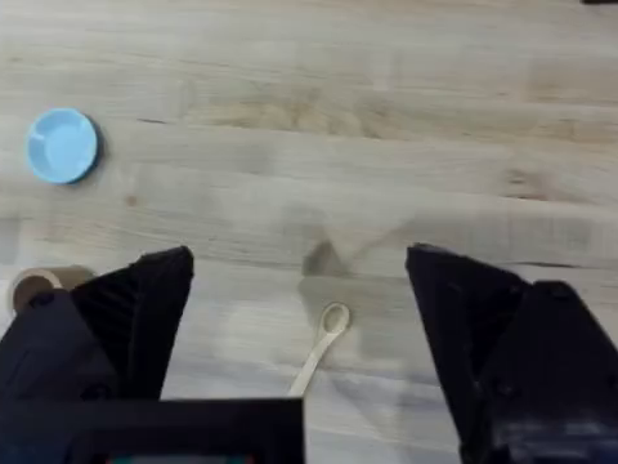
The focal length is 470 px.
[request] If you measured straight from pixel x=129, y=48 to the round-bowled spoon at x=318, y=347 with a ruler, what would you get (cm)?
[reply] About 36.4 centimetres.
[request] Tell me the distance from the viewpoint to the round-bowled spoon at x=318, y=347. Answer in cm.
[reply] About 45.1 centimetres.
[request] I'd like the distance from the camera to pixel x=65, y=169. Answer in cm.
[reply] About 48.3 centimetres.
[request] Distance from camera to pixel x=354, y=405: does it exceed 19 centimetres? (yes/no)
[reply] Yes.
